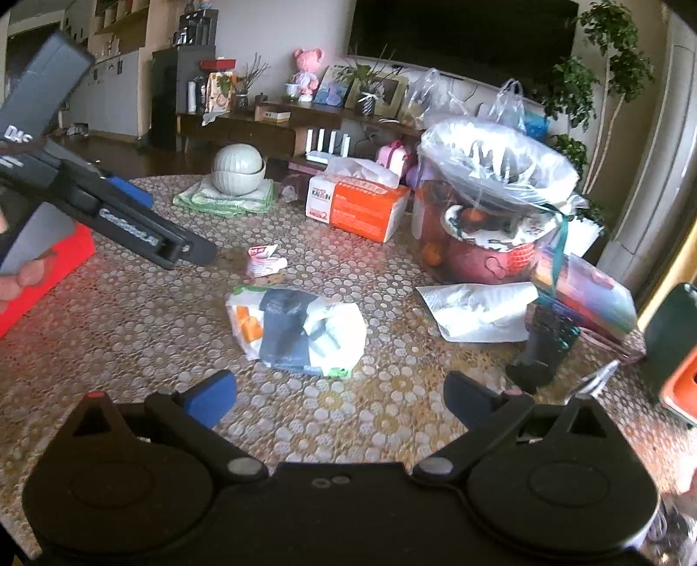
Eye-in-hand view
Where along the depth axis is the crumpled packet at (301, 333), counting from the camera? Tell me briefly.

The crumpled packet at (301, 333) is at a depth of 0.241 metres.

Locate a tissue box with one point.

(357, 205)

